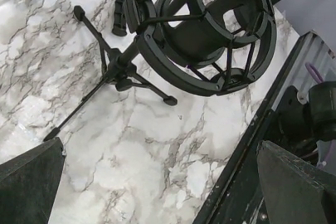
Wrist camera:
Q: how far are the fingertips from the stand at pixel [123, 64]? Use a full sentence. The stand at pixel [123, 64] is located 25.5 cm from the end effector's fingertips.
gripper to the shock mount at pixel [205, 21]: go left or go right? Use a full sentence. For alignment with the shock mount at pixel [205, 21], the direction of travel is right.
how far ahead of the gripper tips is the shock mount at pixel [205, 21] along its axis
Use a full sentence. Projected onto the approach axis, the distance from the fingertips to the shock mount at pixel [205, 21] comes to 6.1 cm.
